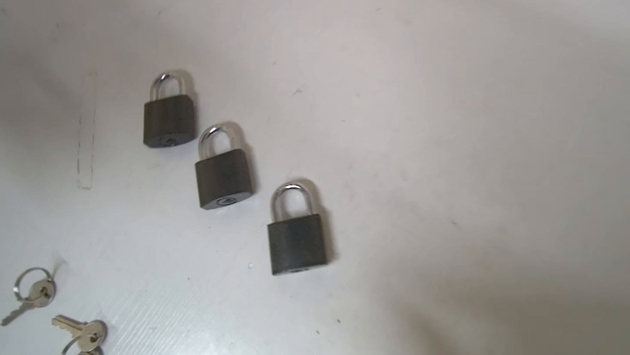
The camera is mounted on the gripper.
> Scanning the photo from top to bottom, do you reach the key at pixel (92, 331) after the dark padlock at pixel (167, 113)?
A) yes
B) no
A)
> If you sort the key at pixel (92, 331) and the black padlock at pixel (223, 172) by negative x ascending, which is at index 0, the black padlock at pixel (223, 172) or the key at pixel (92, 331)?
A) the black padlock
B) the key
A)
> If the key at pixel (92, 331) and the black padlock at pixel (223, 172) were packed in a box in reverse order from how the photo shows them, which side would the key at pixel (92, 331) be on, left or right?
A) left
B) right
B)
